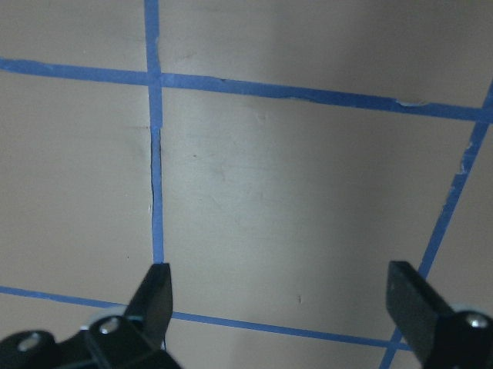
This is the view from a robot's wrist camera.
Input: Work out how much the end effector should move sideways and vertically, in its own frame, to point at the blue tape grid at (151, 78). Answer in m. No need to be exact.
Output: Left: 0.09 m, then up: 0.09 m
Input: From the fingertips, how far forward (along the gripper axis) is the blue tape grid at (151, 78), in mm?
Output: 125 mm
